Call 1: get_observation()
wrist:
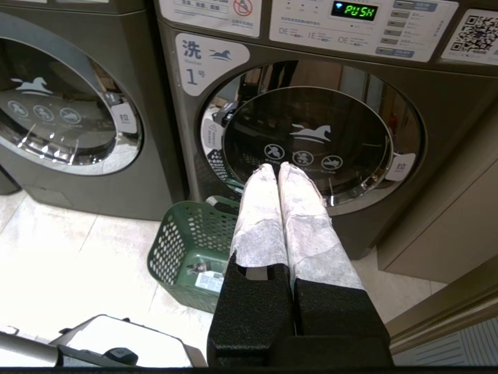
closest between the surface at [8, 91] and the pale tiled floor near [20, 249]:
The surface at [8, 91]
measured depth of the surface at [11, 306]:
113.5 centimeters
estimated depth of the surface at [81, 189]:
118.2 centimeters
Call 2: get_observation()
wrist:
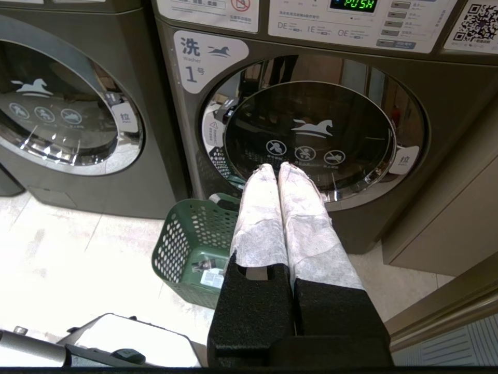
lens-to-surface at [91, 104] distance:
84.2 centimeters
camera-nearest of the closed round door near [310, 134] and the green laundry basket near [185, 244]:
The closed round door
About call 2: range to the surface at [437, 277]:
121.3 centimeters
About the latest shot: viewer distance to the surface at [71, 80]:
78.3 centimeters
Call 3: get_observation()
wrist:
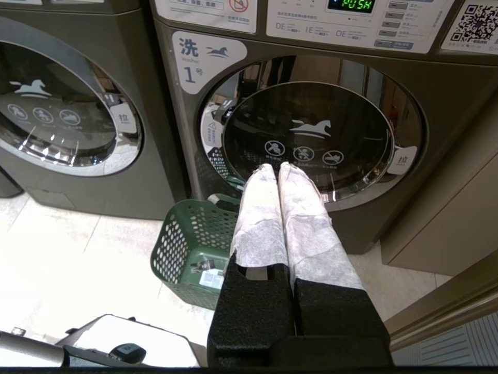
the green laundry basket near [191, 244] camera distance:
117.9 centimeters
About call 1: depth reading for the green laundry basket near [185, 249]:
117.5 centimeters
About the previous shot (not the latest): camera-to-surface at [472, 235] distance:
97.6 centimeters
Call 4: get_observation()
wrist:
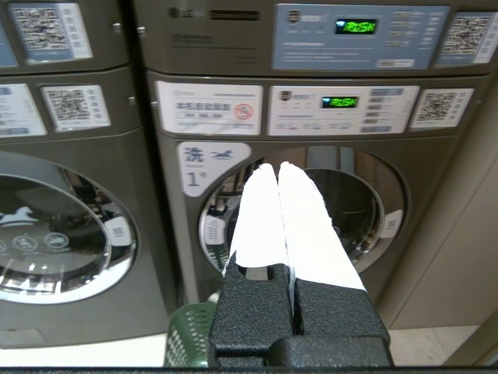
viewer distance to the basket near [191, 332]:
103.7 centimeters
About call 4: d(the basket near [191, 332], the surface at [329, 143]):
73.1 centimeters
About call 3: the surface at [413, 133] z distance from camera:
72.4 centimeters
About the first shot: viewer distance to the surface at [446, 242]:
100.1 centimeters
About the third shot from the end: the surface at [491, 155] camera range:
71.2 centimeters
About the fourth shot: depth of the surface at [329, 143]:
67.9 centimeters
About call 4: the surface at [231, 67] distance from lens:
56.6 centimeters
